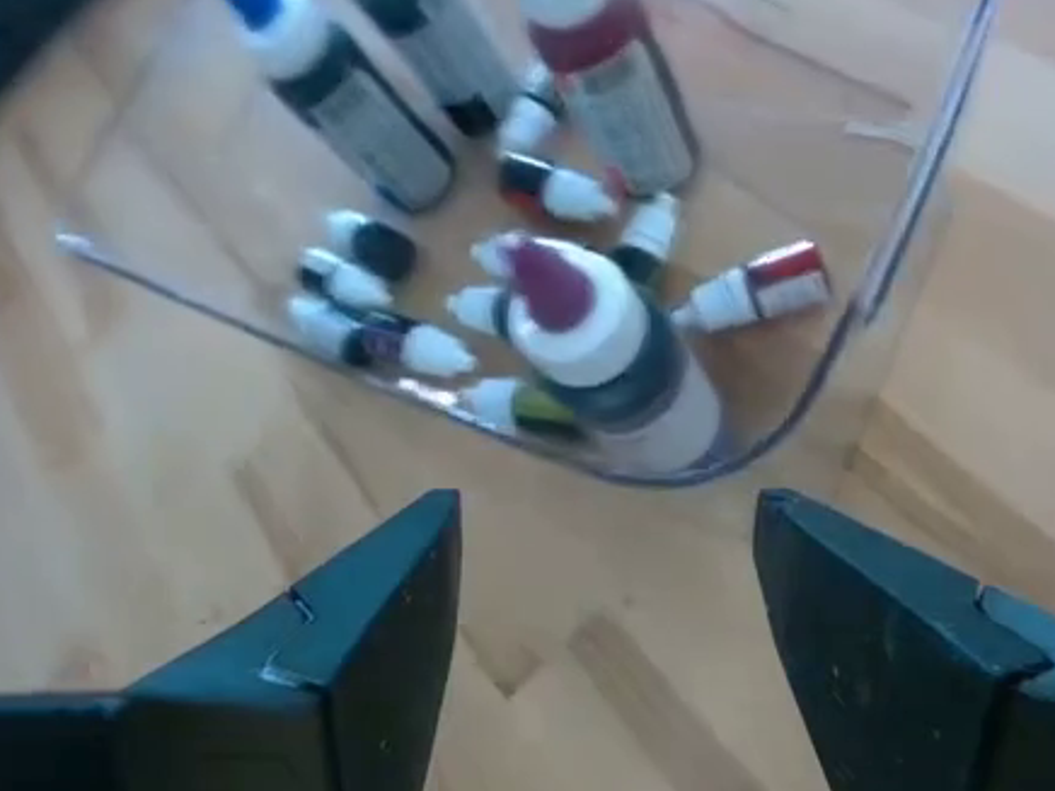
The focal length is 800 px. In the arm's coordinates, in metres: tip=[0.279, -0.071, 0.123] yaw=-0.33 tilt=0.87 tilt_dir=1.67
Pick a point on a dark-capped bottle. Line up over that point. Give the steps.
Dark-capped bottle: at (603, 351)
Spot straight below the gripper: (807, 639)
Gap right in the image ≈ -0.020 m
Gap up in the image ≈ 0.051 m
Image right, in the arm's axes = (cos(yaw), sin(yaw)) = (cos(-0.33), sin(-0.33)) = (0.946, -0.324)
Image up, in the arm's axes = (-sin(yaw), cos(yaw)) = (0.324, 0.946)
Move = gap right × image right + gap up × image up = -0.020 × (0.946, -0.324) + 0.051 × (0.324, 0.946) = (-0.002, 0.055) m
New position = tip + move = (0.279, -0.071) + (-0.002, 0.055) = (0.277, -0.016) m
Length of the move = √((-0.002)² + 0.055²) = 0.055 m
Lined up before the move (within 0.02 m)? 0.055 ≥ 0.02, so no
